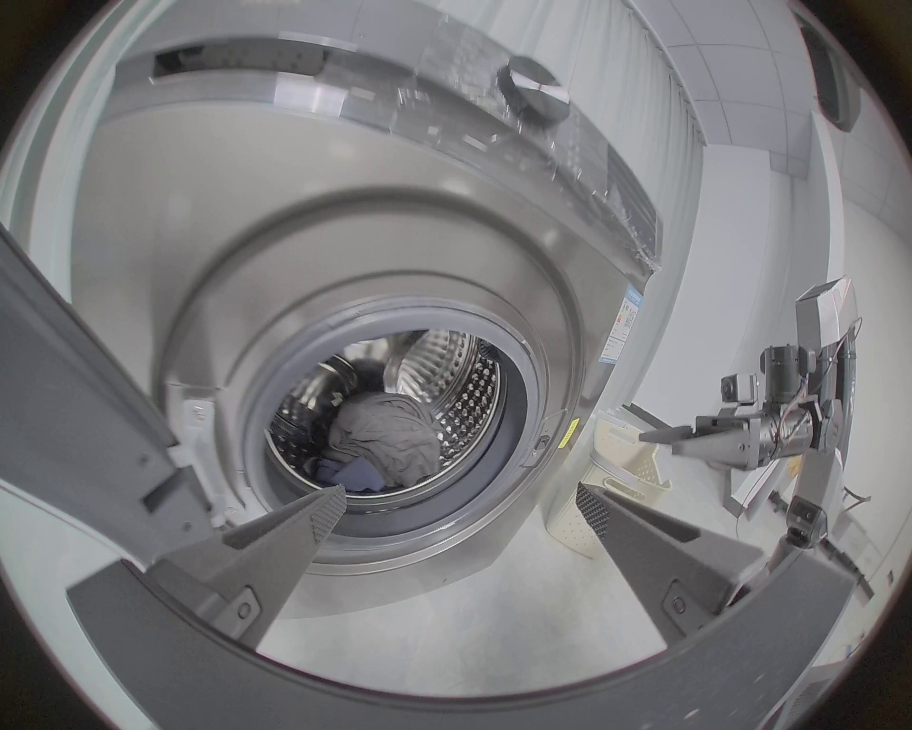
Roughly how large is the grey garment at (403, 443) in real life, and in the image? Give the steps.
Real size ≈ 17.4 cm
Edge pixels: (338, 414), (439, 459)
Size in pixels = √((439 − 338)² + (459 − 414)²) = 111 px
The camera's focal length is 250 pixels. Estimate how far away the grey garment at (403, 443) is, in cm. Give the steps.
Depth = focal length × real size ÷ size in pixels = 250 × 17.4 ÷ 111 = 39.2 cm
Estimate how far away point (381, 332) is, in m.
0.159
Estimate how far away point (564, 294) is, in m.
0.221
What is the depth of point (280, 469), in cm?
23.3
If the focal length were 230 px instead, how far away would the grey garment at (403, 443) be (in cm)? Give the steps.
Depth = focal length × real size ÷ size in pixels = 230 × 17.4 ÷ 111 = 36.1 cm
